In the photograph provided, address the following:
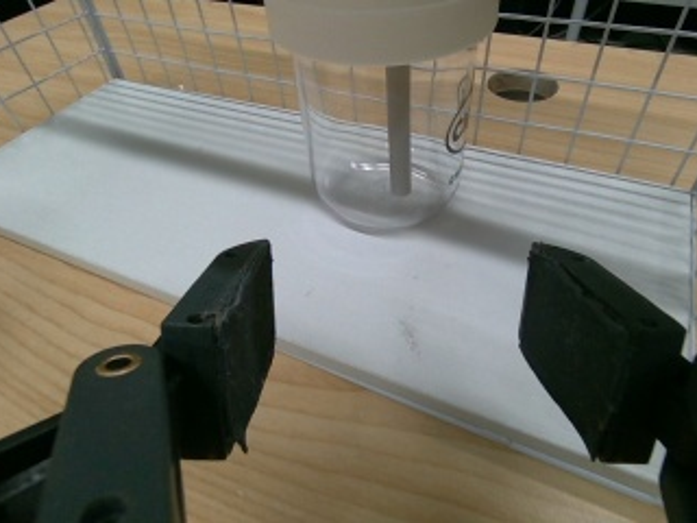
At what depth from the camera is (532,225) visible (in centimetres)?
21.7

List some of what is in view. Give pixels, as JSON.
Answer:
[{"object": "clear jar", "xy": [386, 120]}]

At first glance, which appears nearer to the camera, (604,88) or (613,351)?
(613,351)

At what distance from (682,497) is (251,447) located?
14.1cm

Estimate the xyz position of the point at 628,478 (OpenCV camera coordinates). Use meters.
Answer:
(0.087, 0.068, 0.144)

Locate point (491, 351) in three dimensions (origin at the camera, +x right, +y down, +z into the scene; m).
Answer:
(0.053, 0.033, 0.174)

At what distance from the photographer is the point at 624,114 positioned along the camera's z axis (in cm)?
30.3

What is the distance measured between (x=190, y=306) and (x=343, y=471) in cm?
11.3

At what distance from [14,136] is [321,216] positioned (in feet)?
0.879

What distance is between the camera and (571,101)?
320 mm

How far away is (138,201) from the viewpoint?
256mm

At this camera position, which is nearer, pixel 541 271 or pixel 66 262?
pixel 541 271

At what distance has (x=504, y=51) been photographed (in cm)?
38.2

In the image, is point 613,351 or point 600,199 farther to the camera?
point 600,199

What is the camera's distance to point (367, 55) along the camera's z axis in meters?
0.147

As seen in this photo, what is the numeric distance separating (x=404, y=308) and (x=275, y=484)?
80mm

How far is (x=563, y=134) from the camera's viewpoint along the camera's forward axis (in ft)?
0.960

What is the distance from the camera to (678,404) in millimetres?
69
